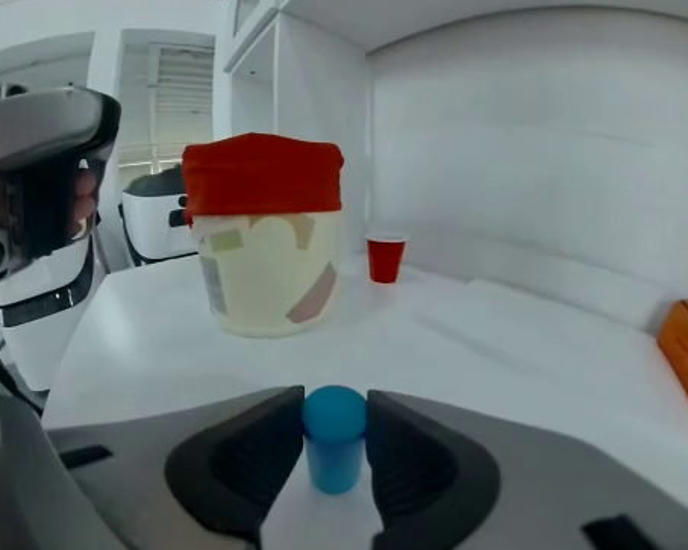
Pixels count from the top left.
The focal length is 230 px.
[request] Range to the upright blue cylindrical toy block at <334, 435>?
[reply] About 8.9 centimetres
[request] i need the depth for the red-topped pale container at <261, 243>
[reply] About 19.4 centimetres
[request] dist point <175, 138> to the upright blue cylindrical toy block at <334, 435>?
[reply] About 545.0 centimetres
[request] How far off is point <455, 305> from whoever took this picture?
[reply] About 28.6 centimetres
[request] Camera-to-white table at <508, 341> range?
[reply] About 20.6 centimetres
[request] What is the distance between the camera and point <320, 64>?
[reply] About 33.5 centimetres
